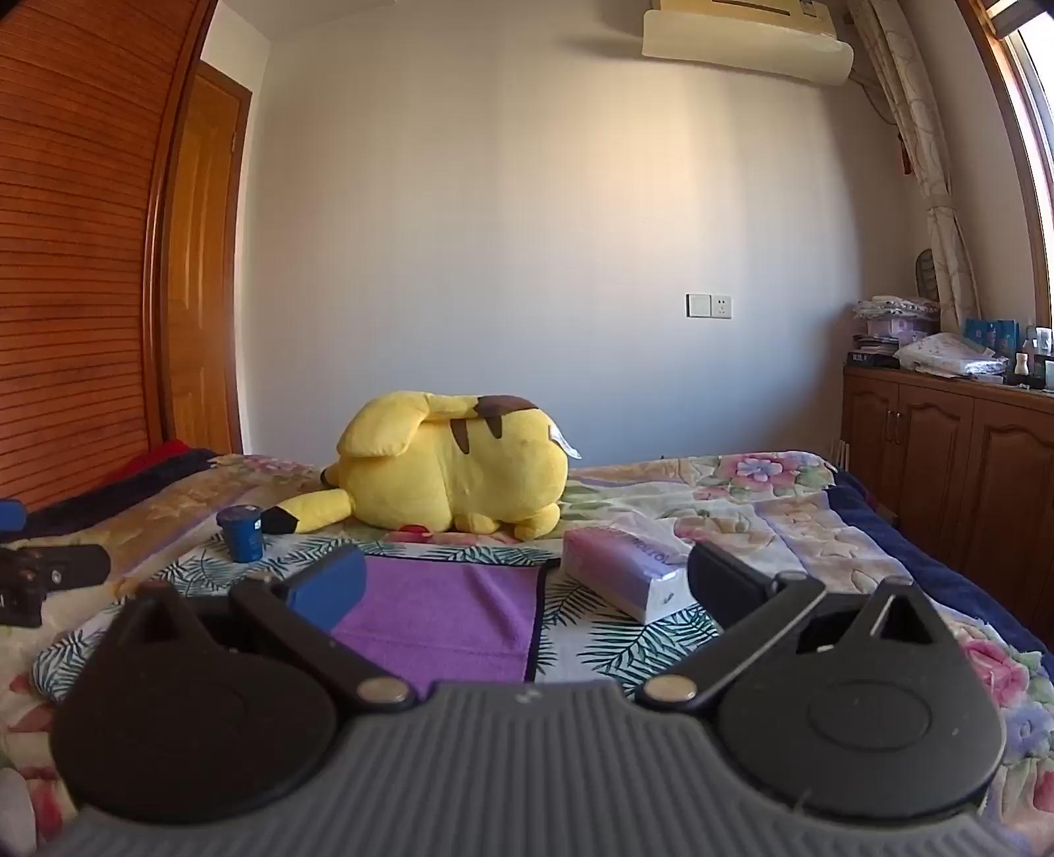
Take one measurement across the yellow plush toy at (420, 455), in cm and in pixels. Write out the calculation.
Actual size ~ 21.4 cm
Endpoints: (418, 525), (422, 392)
Size in pixels = sqrt((422 - 418)**2 + (525 - 392)**2) = 133 px
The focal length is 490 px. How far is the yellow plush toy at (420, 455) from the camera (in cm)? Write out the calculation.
Distance from the camera = focal length * actual size / size in pixels = 490 * 21.4 / 133 = 78.8 cm
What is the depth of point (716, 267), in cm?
161.6
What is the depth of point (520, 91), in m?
1.56
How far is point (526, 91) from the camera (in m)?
1.56
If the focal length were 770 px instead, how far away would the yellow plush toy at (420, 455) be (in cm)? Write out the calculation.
Distance from the camera = focal length * actual size / size in pixels = 770 * 21.4 / 133 = 123.9 cm
